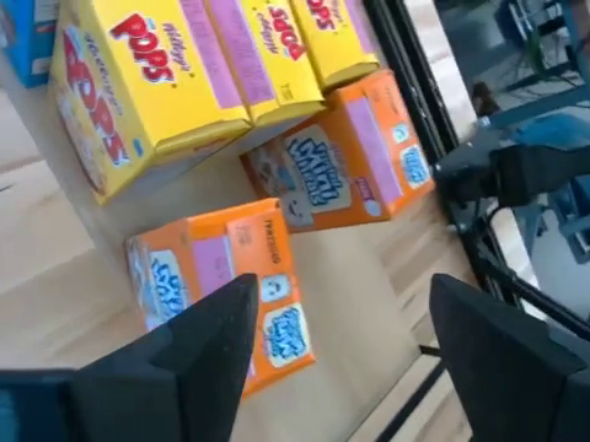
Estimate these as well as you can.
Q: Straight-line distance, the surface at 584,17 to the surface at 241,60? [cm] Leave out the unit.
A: 154.5
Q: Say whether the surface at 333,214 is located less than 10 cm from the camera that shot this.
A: nope
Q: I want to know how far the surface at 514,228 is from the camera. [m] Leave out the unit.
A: 0.759
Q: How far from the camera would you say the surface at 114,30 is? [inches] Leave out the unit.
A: 5.5
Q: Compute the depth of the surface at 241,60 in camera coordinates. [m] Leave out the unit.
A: 0.165
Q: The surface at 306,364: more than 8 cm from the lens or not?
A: yep
